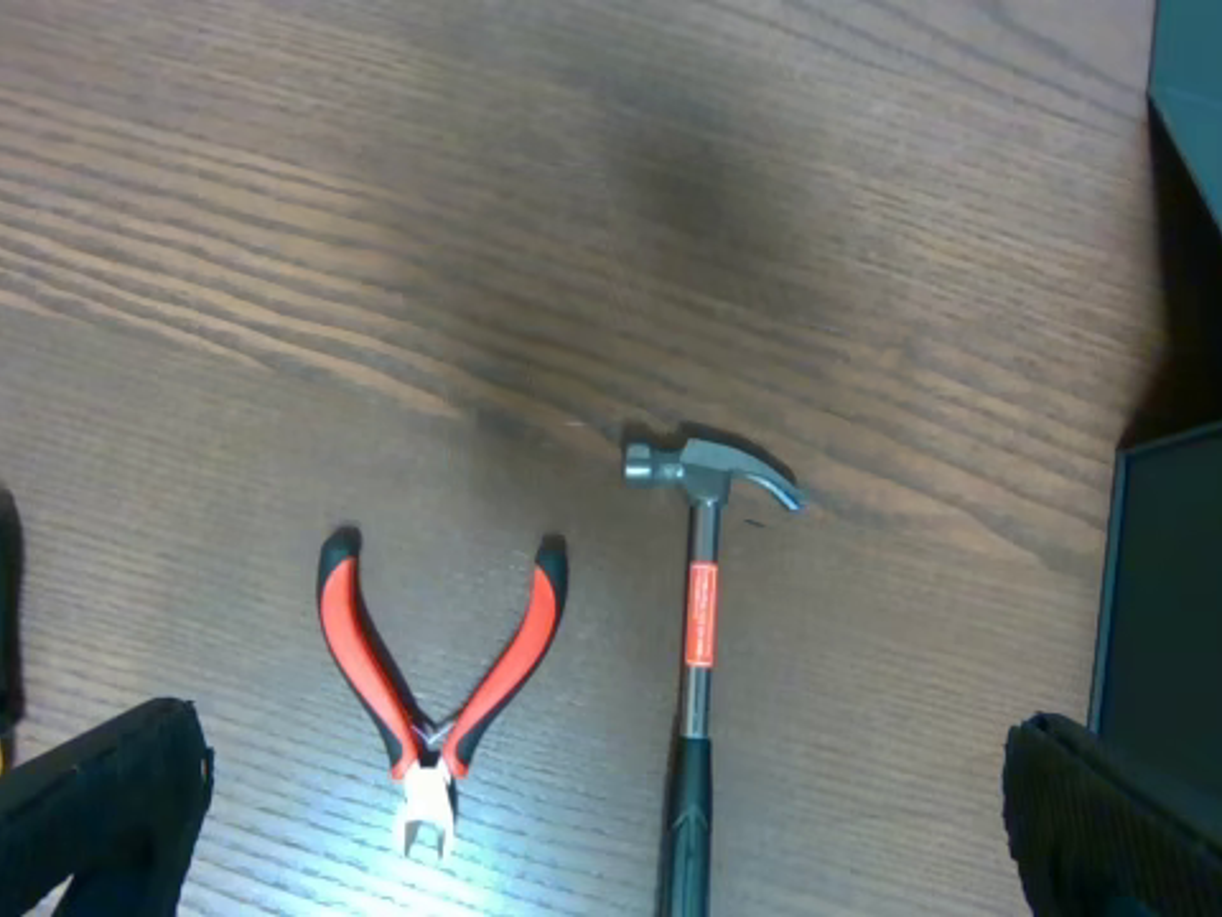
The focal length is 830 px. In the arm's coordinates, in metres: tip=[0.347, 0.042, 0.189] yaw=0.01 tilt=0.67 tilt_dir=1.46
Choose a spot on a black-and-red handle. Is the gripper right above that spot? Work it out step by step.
Black-and-red handle: at (512, 671)
Where the gripper would land: (549, 674)
Gap right in the picture: about -0.013 m
Gap up in the picture: about 0.001 m
Picture right, in the arm's axes = (cos(yaw), sin(yaw)) = (cos(0.01), sin(0.01)) = (1.000, 0.010)
Picture up, in the arm's axes = (-sin(yaw), cos(yaw)) = (-0.010, 1.000)
Move = gap right * picture right + gap up * picture up = -0.013 * (1.000, 0.010) + 0.001 * (-0.010, 1.000) = (-0.013, 0.001) m
Target = tip + move = (0.347, 0.042) + (-0.013, 0.001) = (0.334, 0.043) m
Distance to move = sqrt((-0.013)^2 + 0.001^2) = 0.013 m
Lined up (within 0.02 m)? 0.013 < 0.02, so yes
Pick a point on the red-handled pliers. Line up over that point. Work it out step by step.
Red-handled pliers: at (428, 747)
Where the gripper would land: (549, 674)
Gap right in the picture: about -0.040 m
Gap up in the picture: about -0.024 m
Picture right, in the arm's axes = (cos(yaw), sin(yaw)) = (cos(0.01), sin(0.01)) = (1.000, 0.010)
Picture up, in the arm's axes = (-sin(yaw), cos(yaw)) = (-0.010, 1.000)
Move = gap right * picture right + gap up * picture up = -0.040 * (1.000, 0.010) + (-0.024) * (-0.010, 1.000) = (-0.040, -0.024) m
Target = tip + move = (0.347, 0.042) + (-0.040, -0.024) = (0.307, 0.018) m
Distance to move = sqrt((-0.040)^2 + (-0.024)^2) = 0.047 m
Lined up before the move (within 0.02 m)? 0.047 >= 0.02, so no
